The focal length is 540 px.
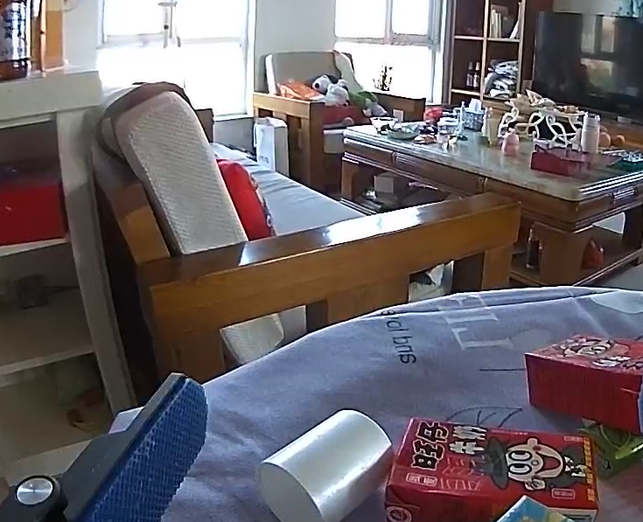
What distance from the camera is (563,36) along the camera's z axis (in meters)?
3.365

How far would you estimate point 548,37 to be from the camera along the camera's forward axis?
3.487 m

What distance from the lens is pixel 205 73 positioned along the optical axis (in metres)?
3.369

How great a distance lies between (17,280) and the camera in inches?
44.40

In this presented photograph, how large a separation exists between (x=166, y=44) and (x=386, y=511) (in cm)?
347.8

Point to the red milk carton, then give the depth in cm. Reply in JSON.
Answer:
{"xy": [493, 477], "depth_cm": 18.3}

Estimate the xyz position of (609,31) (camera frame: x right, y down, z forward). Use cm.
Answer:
(190.2, -156.6, 303.5)

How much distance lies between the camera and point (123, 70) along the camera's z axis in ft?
10.167

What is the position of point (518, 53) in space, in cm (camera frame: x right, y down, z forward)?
(146.8, -159.2, 371.5)

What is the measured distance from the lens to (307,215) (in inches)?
65.07

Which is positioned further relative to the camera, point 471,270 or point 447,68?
point 447,68

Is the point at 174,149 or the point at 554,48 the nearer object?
the point at 174,149

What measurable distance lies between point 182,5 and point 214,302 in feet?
9.662

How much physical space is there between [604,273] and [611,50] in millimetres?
2049

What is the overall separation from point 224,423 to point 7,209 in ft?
2.799

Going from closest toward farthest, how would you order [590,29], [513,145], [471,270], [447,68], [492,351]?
[492,351] < [471,270] < [513,145] < [590,29] < [447,68]

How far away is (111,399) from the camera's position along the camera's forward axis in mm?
1012

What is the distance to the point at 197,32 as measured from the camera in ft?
10.633
